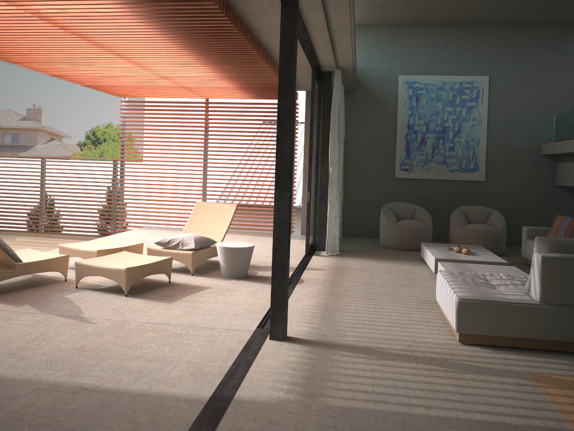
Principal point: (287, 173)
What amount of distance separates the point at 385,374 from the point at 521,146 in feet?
25.2

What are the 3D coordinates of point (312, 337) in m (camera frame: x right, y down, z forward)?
(0.20, 1.29, 3.92)

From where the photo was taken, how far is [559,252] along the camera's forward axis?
3844mm

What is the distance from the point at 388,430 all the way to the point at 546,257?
2.00 m

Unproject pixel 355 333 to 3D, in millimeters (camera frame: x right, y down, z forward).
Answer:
(559, 1305, 4064)

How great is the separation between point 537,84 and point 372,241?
4.39m

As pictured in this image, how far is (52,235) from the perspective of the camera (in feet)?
36.0

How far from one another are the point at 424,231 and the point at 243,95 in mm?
4298

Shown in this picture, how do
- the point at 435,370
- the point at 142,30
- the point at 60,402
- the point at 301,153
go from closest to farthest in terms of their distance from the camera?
the point at 60,402 < the point at 435,370 < the point at 142,30 < the point at 301,153

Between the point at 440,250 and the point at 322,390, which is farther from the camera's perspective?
the point at 440,250

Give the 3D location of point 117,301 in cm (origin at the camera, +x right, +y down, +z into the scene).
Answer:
(-165, 124, 483)

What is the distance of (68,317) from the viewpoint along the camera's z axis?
4256mm

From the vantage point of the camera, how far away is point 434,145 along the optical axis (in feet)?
32.2

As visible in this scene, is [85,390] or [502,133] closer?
[85,390]

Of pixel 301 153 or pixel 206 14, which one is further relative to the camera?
pixel 301 153

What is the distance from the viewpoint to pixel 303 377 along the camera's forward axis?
3.16 metres

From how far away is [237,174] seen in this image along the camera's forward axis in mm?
15019

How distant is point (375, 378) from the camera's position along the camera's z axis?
10.4ft

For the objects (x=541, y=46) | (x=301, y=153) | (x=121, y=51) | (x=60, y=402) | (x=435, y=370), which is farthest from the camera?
(x=301, y=153)

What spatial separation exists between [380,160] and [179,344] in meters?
7.01

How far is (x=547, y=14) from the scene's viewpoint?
9024mm

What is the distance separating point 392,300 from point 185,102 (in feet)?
23.0

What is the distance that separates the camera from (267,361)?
11.1 feet
